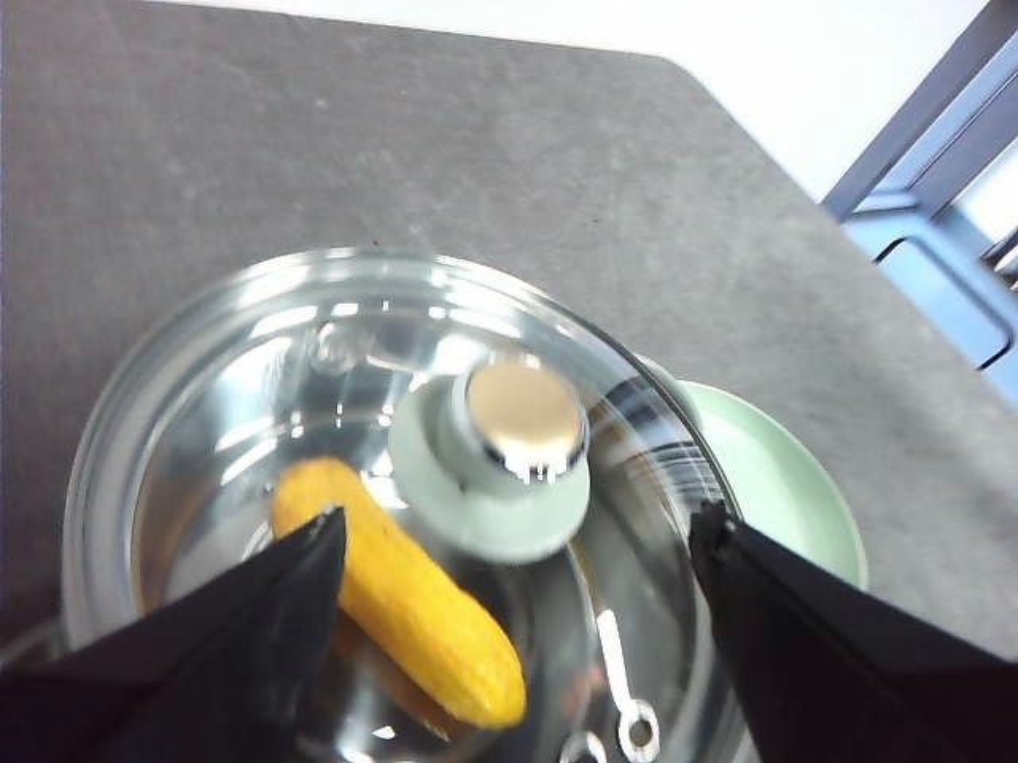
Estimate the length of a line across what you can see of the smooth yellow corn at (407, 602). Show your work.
Physical span ≈ 13.6 cm
Edges: (285, 472), (519, 720)
Apparent span = √((519 - 285)² + (720 - 472)²) = 341 px
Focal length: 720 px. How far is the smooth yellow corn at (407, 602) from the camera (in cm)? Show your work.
Distance = focal length · physical span / apparent span = 720 · 13.6 / 341 = 28.7 cm
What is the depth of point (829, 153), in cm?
139.7
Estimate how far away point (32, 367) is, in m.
0.366
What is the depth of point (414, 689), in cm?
29.6
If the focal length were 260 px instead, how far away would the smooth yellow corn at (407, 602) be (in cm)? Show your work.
Distance = focal length · physical span / apparent span = 260 · 13.6 / 341 = 10.4 cm
